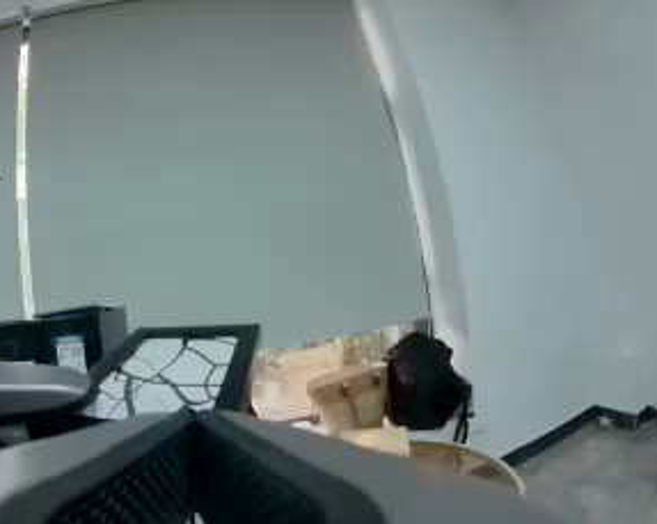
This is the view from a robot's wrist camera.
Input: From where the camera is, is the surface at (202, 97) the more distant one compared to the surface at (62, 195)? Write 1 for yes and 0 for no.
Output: 1
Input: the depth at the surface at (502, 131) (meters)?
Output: Roughly 1.6 m from the viewpoint.
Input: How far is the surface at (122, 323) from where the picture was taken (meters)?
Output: 0.9 m, roughly.
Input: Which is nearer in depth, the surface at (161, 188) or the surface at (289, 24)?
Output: Should be the surface at (161, 188).
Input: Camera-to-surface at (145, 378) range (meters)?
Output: Approximately 0.2 m.
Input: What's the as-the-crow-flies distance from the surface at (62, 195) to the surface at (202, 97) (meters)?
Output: I'd say 0.7 m.
